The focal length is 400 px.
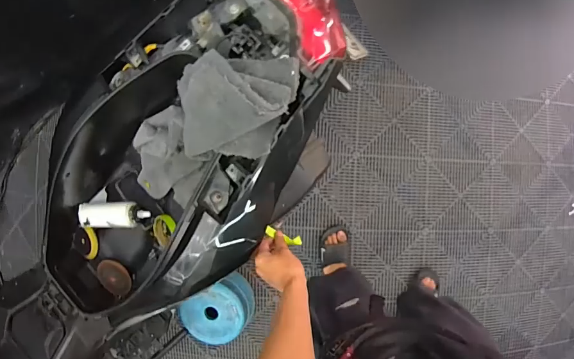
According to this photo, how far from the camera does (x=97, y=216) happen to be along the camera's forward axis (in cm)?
90.3

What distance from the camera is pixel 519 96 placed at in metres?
1.419

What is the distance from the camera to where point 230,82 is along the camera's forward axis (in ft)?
1.904

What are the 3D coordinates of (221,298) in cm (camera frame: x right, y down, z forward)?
(-23.3, 40.2, 129.2)

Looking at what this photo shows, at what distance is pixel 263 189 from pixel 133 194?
14.01 inches

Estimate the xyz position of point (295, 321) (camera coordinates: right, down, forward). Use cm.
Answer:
(0.5, 21.7, 57.8)

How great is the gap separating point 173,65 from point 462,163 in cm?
116.2

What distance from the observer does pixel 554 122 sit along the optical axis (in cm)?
143.9

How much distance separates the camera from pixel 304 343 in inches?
21.54

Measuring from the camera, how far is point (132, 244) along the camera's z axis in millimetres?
954

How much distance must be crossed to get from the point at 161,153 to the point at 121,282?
391 mm

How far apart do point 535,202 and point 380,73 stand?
0.857 meters

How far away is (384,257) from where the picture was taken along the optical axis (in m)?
1.458

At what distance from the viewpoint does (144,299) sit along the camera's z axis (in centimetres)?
80.6

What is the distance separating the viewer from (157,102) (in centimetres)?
83.3

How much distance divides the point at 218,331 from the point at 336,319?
2.437ft

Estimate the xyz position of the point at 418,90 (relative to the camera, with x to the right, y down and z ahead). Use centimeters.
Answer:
(51.5, -35.1, 147.1)
